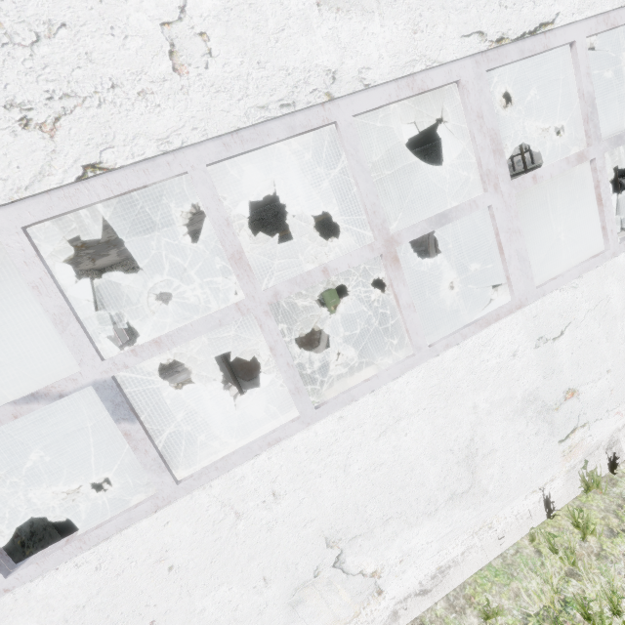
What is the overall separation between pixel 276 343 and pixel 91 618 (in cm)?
265

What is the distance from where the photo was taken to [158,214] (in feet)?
37.2

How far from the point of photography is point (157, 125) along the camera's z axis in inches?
87.4

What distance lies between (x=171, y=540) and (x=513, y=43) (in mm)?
5448

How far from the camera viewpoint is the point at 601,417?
3943 millimetres

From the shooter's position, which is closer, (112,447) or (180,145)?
(180,145)

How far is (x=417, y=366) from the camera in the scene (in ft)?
10.2

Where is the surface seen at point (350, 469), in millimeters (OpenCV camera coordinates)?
(362, 1511, 3012)

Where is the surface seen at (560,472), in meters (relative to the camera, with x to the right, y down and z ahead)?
(3.05, 1.97, 3.86)

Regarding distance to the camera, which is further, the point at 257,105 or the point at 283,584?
the point at 283,584

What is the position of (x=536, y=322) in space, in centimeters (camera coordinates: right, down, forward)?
(247, 11, 345)

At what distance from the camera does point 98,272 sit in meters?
17.6

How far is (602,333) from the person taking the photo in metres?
3.76

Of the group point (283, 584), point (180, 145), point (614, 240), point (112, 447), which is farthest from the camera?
point (112, 447)

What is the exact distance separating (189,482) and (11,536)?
5619 mm

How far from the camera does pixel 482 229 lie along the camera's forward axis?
10914 millimetres

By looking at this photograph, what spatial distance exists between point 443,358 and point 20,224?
362 cm

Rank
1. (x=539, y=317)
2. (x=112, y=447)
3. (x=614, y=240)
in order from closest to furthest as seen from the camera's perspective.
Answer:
(x=539, y=317)
(x=614, y=240)
(x=112, y=447)

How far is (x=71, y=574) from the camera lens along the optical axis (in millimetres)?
2430

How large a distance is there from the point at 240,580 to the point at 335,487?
116cm

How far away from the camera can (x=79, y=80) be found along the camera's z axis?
207cm

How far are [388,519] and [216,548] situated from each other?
5.54 ft

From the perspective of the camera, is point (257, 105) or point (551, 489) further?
point (551, 489)
